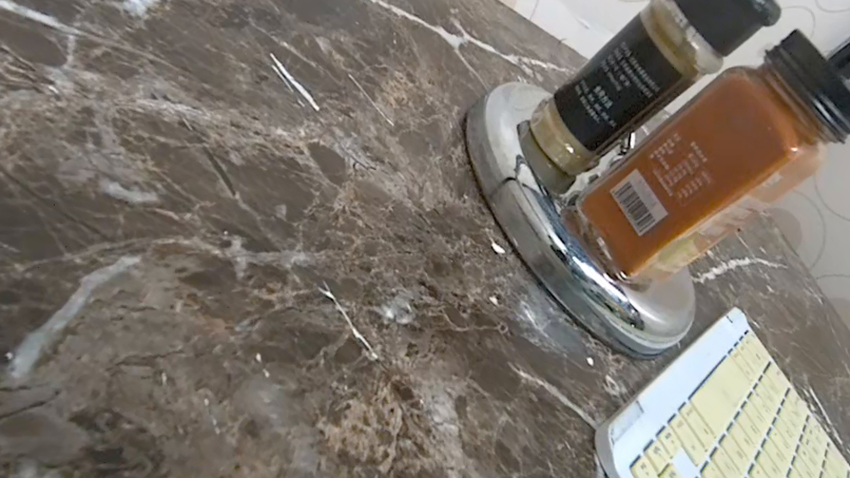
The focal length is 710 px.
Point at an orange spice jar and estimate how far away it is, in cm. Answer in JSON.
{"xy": [737, 147], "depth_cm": 26.6}
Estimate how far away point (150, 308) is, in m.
0.16
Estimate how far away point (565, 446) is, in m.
0.24
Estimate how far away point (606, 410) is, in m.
0.27
